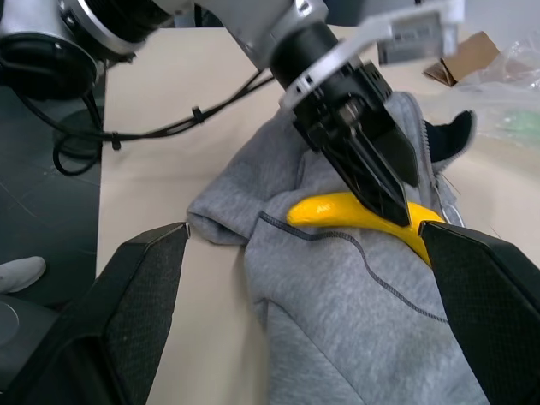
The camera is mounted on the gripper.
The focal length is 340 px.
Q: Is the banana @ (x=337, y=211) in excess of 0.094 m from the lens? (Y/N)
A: Y.
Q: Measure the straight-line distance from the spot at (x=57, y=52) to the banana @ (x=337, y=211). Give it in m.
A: 0.217 m.
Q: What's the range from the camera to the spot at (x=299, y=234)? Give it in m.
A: 0.233 m.
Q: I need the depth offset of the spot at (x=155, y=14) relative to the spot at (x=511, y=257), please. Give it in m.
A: 0.156 m.
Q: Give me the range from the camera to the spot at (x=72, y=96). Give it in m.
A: 0.259 m.
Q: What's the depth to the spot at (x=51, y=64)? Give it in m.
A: 0.230 m.
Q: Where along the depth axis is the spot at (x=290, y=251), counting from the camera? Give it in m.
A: 0.227 m.
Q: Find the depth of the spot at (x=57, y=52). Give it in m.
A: 0.226 m.
